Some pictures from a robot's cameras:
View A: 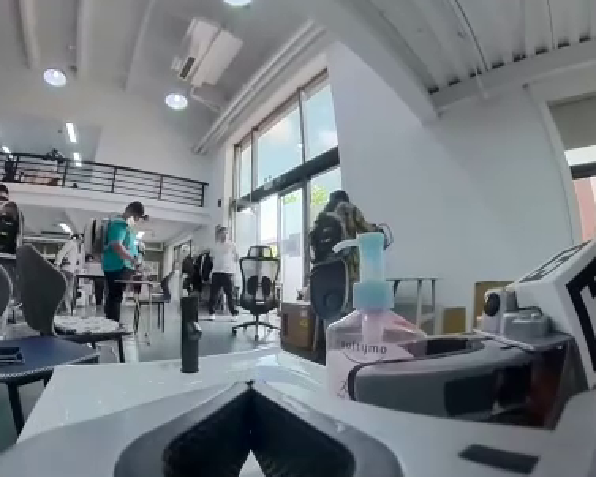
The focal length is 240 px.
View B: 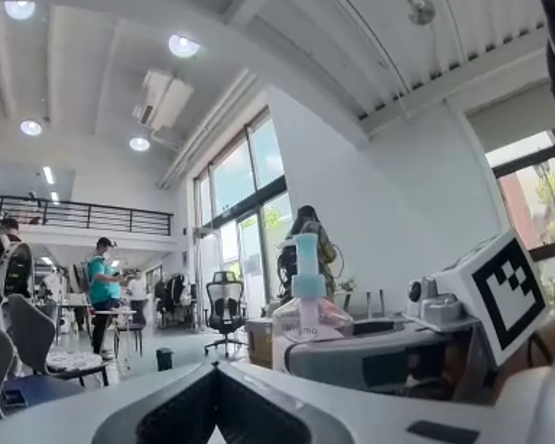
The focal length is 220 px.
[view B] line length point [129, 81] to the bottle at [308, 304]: 619 centimeters
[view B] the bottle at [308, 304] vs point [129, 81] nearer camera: the bottle at [308, 304]
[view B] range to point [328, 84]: 211 centimeters
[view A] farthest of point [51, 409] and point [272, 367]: point [272, 367]
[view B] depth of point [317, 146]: 312 centimeters
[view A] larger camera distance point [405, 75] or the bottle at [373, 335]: point [405, 75]
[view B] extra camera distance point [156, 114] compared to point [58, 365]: 389 centimeters
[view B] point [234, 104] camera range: 457 centimeters
